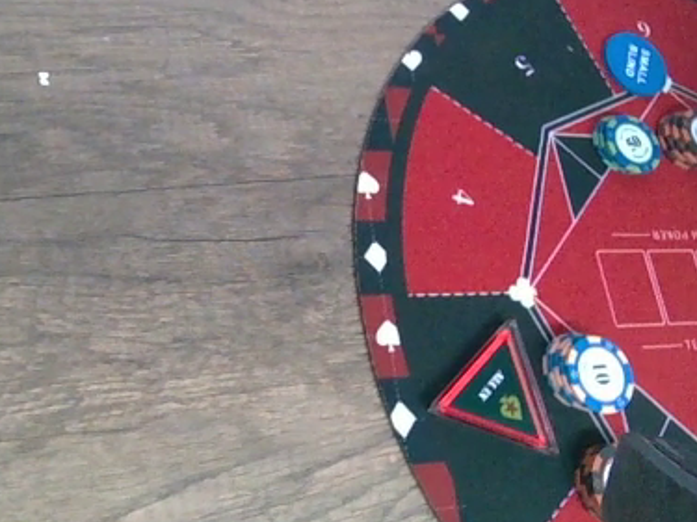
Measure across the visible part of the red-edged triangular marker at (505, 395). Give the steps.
Physical size ≈ 4.9 cm
Edge pixels: (492, 432), (523, 346)
Apparent size = √((523 - 492)² + (432 - 346)²) = 91 px
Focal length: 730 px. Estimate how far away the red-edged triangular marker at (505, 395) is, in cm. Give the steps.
Distance from the camera = focal length · physical size / apparent size = 730 · 4.9 / 91 = 39.3 cm
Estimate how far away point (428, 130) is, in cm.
42.8
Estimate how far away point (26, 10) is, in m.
0.389
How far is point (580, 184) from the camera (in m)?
0.443
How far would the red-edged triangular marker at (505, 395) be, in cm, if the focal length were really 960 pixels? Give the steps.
Distance from the camera = focal length · physical size / apparent size = 960 · 4.9 / 91 = 51.7 cm
